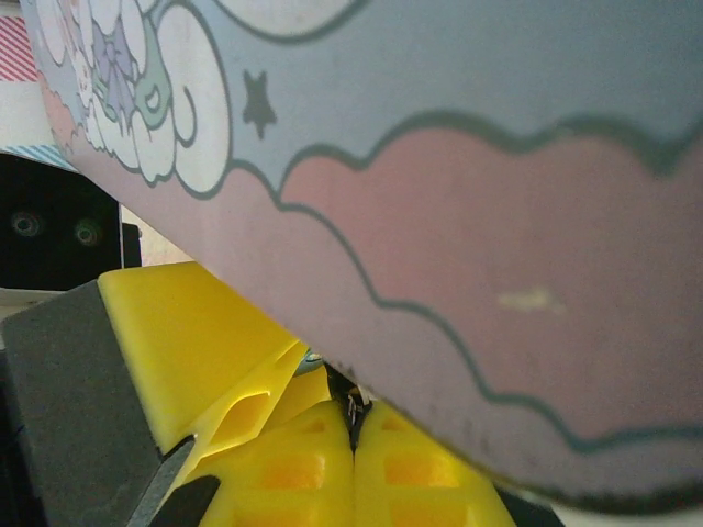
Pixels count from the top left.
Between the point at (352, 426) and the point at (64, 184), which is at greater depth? The point at (64, 184)
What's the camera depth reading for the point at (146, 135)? 6.7 cm
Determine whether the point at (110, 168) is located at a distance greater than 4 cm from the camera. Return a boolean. True
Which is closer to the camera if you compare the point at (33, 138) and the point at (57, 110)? The point at (57, 110)
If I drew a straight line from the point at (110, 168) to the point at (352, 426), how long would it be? 7.0 cm
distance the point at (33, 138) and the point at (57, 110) 60.6 cm
